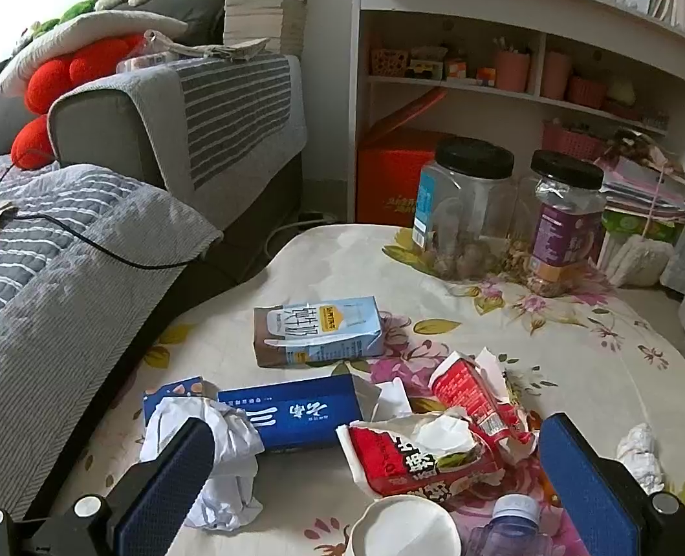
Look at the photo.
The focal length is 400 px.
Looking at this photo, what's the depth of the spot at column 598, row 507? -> around 0.064 m
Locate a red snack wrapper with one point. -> column 418, row 457
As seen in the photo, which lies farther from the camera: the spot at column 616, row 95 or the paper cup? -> the spot at column 616, row 95
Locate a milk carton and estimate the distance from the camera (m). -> column 319, row 331, 0.370 m
